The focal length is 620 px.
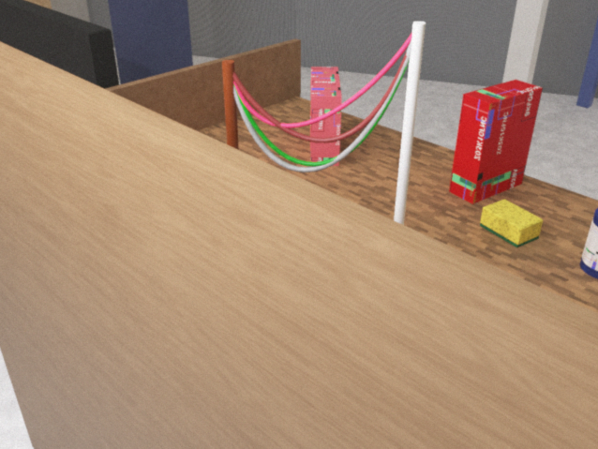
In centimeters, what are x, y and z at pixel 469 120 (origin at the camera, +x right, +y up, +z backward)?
(31.6, 19.4, -115.5)

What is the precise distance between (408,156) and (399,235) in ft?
1.66

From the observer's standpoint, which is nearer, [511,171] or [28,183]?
[28,183]

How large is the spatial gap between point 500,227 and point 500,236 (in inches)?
0.73

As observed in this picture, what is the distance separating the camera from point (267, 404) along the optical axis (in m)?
0.58

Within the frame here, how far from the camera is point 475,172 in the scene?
118.0 centimetres

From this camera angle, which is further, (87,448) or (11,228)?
(87,448)

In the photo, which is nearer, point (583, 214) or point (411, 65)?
point (411, 65)

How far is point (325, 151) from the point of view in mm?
1336

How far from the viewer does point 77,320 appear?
35.31 inches

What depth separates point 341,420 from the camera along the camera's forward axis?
0.50 m

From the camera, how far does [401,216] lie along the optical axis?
0.93 meters

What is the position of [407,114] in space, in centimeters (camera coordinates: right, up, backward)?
(14.7, 14.9, -84.5)

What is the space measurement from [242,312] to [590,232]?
0.69m

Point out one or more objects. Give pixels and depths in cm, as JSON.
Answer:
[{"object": "sponge", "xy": [511, 223], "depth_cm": 107.5}, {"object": "box", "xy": [321, 105], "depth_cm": 128.2}]

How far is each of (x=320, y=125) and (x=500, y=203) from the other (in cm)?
40.4

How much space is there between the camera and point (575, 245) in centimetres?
108.9

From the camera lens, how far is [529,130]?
47.77 inches
